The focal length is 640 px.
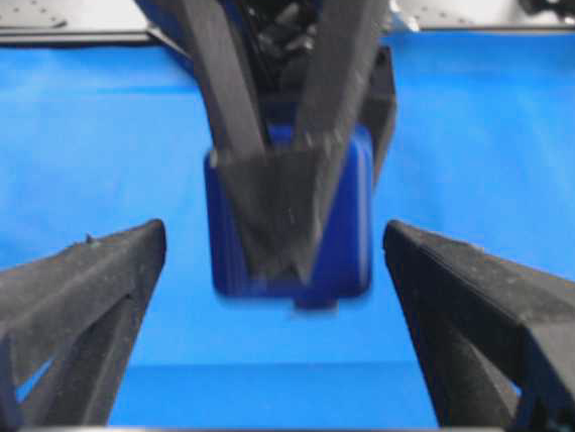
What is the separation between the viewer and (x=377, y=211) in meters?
0.477

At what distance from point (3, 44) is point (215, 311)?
1.121 feet

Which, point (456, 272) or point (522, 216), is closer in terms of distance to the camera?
point (456, 272)

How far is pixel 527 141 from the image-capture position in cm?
52.6

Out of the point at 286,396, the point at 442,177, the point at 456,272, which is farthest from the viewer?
the point at 442,177

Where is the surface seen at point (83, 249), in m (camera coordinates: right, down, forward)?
(-0.042, 0.007, 0.131)

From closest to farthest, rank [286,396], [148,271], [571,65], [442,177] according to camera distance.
[148,271]
[286,396]
[442,177]
[571,65]

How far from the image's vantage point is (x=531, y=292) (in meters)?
0.107

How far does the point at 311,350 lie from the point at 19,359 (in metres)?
0.325

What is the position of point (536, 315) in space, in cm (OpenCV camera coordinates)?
(3.7, 1.5, 9.7)

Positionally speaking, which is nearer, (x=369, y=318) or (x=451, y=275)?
(x=451, y=275)

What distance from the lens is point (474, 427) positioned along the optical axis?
12.1 centimetres

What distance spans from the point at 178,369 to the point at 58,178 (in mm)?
192

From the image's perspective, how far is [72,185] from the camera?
1.593ft

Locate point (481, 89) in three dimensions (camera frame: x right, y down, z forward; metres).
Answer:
(0.169, -0.110, 0.565)

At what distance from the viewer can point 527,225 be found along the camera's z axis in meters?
0.472

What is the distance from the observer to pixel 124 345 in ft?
0.453

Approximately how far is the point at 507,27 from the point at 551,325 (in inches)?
22.21

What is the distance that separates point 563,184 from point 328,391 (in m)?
0.253

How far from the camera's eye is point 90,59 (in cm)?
56.8

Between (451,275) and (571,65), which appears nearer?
(451,275)

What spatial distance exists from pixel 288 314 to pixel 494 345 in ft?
1.058

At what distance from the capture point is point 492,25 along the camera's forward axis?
0.603 metres
